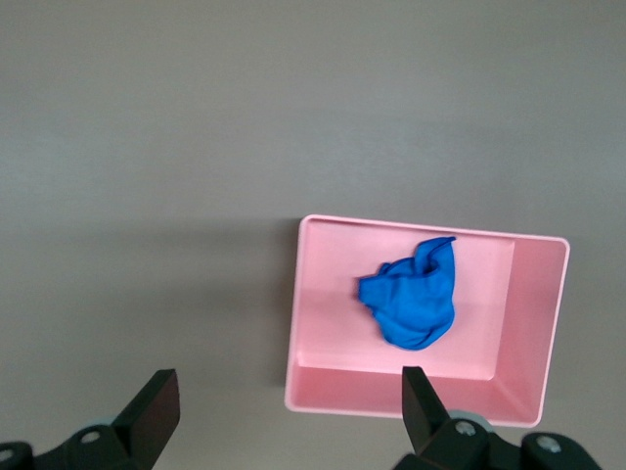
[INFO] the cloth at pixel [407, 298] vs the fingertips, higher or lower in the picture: higher
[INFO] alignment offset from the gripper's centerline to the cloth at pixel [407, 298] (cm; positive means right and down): [13.6, 6.1]
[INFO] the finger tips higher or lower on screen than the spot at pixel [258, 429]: higher
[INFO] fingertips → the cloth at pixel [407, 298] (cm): 36.4
